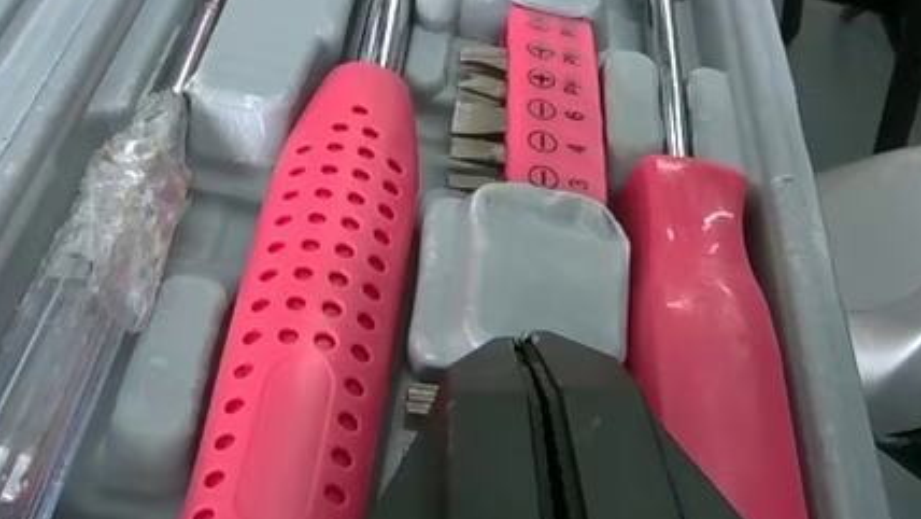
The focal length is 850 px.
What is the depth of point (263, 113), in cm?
12.9
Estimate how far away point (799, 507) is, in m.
0.099
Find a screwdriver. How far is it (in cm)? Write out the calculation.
Position in the image: (702, 337)
Edge pixels: (629, 333), (766, 305)
Span in the image = √((766 − 629)² + (333 − 305)²) = 140 px
Real span ≈ 2.0 cm
Depth = focal length × real span ÷ span in the image = 850 × 2.0 ÷ 140 = 12.1 cm
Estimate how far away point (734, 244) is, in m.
0.126
